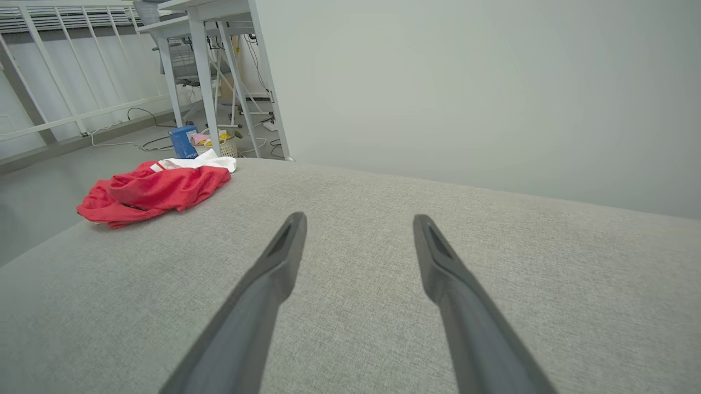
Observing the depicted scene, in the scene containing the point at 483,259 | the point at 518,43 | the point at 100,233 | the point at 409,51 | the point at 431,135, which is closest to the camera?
the point at 483,259

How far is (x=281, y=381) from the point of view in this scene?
0.188m

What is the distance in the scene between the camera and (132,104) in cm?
245.7

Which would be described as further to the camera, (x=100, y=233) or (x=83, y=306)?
(x=100, y=233)

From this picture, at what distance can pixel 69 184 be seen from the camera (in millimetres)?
1521

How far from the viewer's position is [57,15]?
1829 millimetres

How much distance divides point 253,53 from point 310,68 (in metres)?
2.412

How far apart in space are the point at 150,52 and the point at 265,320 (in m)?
3.389

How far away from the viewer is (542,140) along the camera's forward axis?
505 mm

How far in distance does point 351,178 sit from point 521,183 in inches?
14.71

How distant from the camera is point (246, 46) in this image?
264.3 centimetres

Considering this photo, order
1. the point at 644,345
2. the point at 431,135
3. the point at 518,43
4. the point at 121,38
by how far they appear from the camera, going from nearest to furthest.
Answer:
the point at 644,345 → the point at 518,43 → the point at 431,135 → the point at 121,38

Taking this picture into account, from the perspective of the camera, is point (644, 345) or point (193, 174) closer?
point (644, 345)

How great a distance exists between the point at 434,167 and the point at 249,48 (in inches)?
102.91

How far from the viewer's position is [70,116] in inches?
82.37

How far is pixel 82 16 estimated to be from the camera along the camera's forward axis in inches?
77.72

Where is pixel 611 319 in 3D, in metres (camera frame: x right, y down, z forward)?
(0.200, 0.095, 0.196)

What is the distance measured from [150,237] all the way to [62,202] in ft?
5.088

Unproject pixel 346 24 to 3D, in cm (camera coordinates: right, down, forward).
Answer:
(-0.8, -38.2, 58.7)

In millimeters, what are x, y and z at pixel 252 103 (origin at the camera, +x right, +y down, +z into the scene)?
(-1075, -1028, 2951)

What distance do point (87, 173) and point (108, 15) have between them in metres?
1.479

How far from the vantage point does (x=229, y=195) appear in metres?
0.431

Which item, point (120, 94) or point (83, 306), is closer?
point (83, 306)
